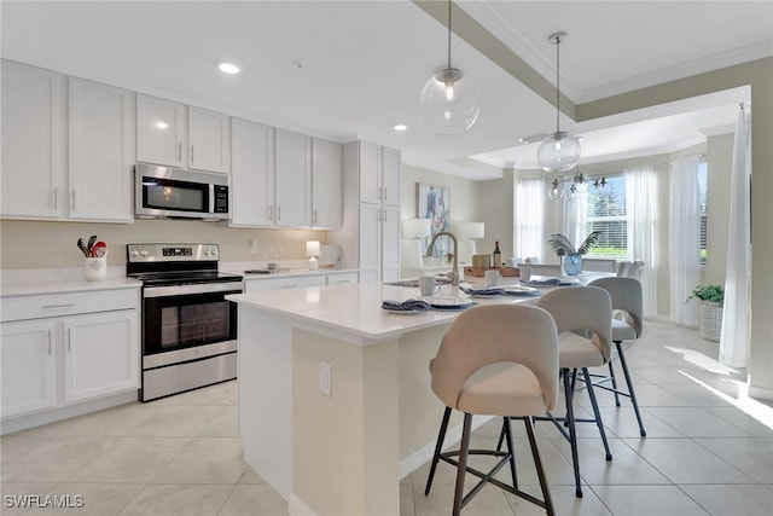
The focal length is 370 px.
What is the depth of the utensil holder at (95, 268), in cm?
287.5
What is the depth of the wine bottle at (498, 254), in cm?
267.7
